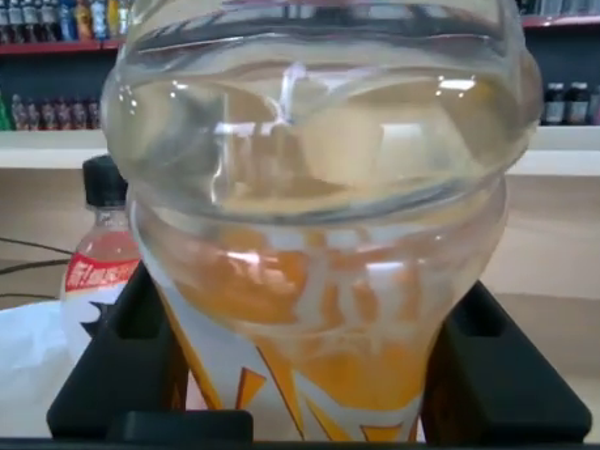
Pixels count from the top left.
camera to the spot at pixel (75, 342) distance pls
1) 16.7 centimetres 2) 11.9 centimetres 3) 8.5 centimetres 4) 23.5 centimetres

1)

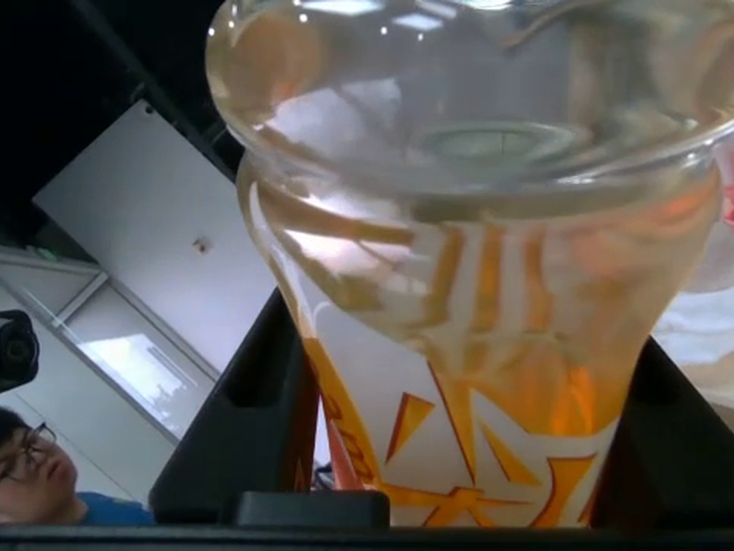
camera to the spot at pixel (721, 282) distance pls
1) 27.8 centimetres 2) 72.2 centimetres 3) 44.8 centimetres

3)

